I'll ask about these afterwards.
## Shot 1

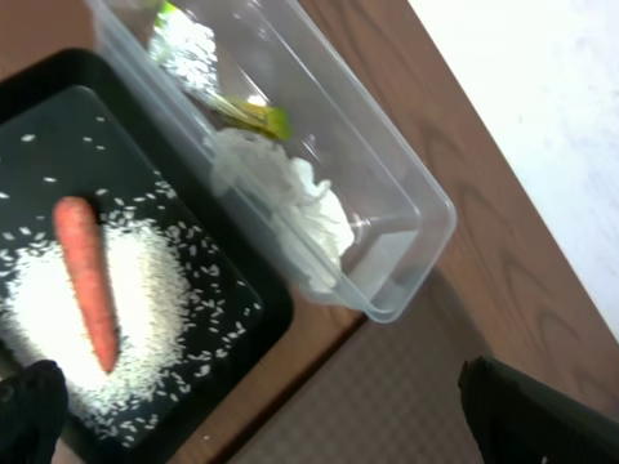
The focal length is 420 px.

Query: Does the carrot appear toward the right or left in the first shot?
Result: left
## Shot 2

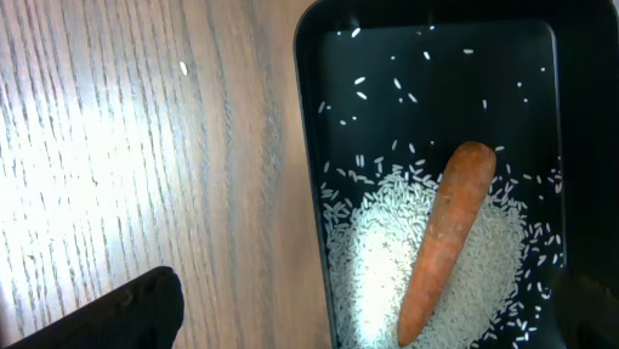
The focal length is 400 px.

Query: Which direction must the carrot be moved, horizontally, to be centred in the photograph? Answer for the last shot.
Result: left
